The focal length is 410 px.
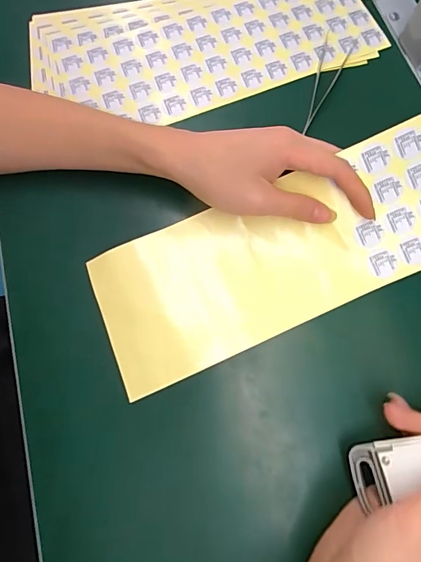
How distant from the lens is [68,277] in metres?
0.337

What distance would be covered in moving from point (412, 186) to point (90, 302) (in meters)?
0.263

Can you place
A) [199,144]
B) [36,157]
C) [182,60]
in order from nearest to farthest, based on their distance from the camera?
[199,144] < [36,157] < [182,60]

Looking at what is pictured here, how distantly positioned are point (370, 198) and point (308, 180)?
4.7 cm

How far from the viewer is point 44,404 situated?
1.030ft

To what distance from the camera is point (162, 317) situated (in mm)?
327

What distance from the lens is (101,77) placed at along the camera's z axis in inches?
13.86

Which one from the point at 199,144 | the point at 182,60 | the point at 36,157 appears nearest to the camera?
the point at 199,144

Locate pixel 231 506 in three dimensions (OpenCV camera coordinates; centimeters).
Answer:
(1.5, 14.0, 31.3)

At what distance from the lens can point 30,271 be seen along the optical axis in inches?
13.24

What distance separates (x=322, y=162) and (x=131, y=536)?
0.284 m

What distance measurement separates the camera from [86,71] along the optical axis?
1.157ft

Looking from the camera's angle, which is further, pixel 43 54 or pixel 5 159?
pixel 43 54

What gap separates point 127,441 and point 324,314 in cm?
16.8

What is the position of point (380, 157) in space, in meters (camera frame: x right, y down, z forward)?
(0.128, -0.098, 0.292)

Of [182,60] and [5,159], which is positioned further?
[182,60]

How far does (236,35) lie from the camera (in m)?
0.358

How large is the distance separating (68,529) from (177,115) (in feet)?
1.050

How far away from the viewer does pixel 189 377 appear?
1.048ft

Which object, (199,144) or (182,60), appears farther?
(182,60)

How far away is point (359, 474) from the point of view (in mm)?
291

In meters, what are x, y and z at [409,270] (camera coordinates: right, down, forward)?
(0.155, -0.015, 0.320)
